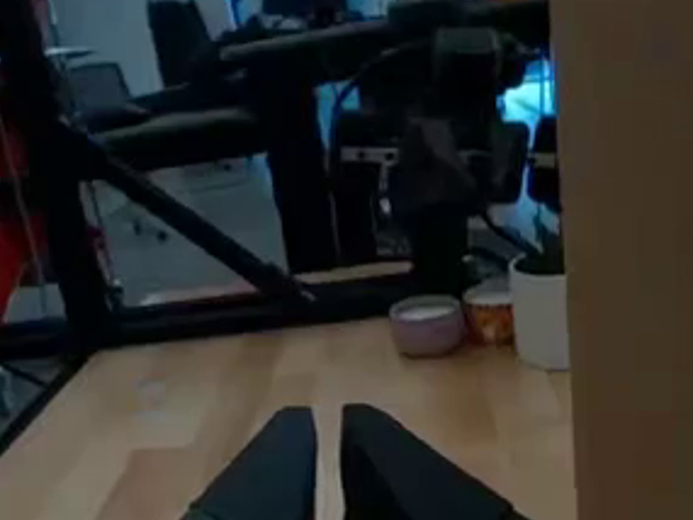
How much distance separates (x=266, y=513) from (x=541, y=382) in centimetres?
54.8

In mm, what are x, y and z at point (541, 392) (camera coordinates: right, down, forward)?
(135, 95, 577)

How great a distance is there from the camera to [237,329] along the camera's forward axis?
2.624ft

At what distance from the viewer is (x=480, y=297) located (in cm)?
68.1

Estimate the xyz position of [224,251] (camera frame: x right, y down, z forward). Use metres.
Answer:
(-0.123, -0.008, 0.785)

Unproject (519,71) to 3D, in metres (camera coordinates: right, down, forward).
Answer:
(0.124, -0.138, 0.612)

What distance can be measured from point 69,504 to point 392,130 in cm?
35.3

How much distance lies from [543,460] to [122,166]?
518 mm

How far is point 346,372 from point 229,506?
594mm

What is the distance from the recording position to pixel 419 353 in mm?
672

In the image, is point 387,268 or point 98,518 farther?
point 387,268

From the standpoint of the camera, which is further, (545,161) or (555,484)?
(545,161)

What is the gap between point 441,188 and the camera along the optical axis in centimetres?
59.1

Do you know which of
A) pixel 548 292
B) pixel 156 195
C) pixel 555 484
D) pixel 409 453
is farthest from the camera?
pixel 156 195

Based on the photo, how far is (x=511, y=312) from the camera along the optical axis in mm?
658

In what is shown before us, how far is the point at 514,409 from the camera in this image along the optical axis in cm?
55.7

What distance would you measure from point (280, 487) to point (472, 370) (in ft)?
1.86

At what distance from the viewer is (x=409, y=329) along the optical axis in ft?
2.17

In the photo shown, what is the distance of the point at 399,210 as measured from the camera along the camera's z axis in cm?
61.5

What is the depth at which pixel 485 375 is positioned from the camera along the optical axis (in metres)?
0.62

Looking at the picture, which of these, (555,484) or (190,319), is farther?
(190,319)

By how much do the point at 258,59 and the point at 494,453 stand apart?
0.73 meters

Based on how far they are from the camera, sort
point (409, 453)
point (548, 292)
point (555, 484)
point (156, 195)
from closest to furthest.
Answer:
point (409, 453), point (555, 484), point (548, 292), point (156, 195)
